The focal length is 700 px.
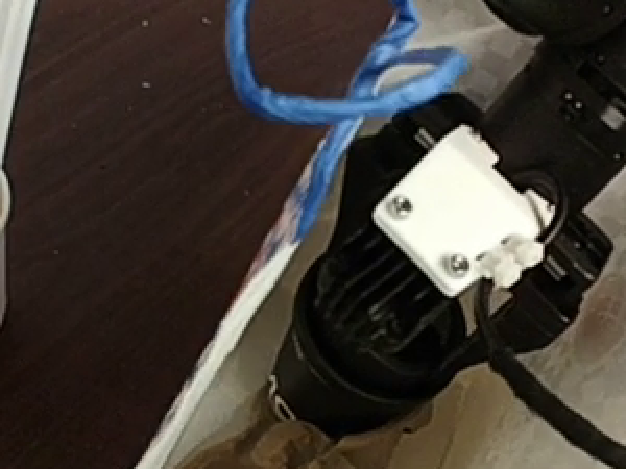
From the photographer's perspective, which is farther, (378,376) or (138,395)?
(138,395)

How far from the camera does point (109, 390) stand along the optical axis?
40.2cm

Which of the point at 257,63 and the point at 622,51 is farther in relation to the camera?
the point at 257,63

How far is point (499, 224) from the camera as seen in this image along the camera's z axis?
232 mm

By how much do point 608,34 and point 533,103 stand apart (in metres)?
0.038

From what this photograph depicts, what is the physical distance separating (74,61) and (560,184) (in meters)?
0.452

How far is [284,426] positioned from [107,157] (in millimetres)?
253

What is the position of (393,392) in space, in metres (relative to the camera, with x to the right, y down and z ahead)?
(0.037, 0.072, 0.314)

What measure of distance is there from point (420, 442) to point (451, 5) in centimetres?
27.1

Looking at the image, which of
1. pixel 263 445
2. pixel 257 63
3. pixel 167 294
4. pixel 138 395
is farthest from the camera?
pixel 257 63

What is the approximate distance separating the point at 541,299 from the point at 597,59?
90 millimetres

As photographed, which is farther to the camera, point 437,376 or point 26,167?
point 26,167

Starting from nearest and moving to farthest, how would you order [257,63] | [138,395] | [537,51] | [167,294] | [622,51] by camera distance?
[622,51] → [537,51] → [138,395] → [167,294] → [257,63]

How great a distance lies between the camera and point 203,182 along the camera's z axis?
1.702 feet

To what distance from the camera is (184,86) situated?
57.7 centimetres

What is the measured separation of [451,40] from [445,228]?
0.254 feet

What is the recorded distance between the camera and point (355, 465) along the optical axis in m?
0.398

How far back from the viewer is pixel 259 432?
0.380 meters

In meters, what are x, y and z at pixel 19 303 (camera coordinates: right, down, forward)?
(-0.187, 0.043, 0.419)

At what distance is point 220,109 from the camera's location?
571 mm

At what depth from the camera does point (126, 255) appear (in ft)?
1.517

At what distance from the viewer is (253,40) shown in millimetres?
639

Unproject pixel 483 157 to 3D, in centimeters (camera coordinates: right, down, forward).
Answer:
(6.1, -2.8, 24.6)
